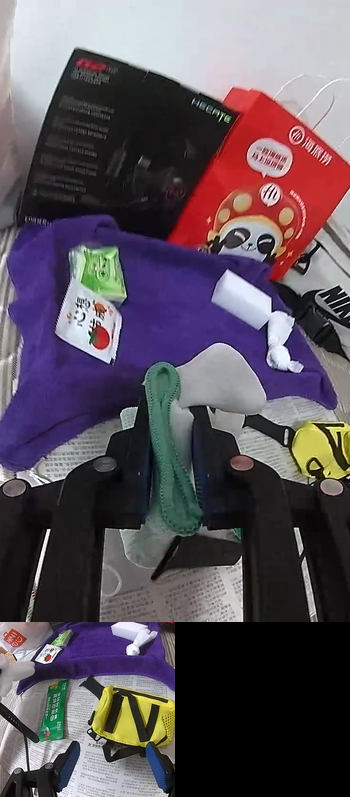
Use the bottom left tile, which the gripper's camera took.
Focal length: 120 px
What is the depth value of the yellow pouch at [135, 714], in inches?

5.2 in

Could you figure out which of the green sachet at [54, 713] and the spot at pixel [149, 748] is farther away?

the green sachet at [54, 713]

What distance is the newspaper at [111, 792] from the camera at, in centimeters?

11.9 cm

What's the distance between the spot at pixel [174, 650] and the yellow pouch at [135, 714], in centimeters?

20.2 cm

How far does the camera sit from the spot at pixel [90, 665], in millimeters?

202 mm

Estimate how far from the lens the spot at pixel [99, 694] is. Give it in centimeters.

19.1 cm

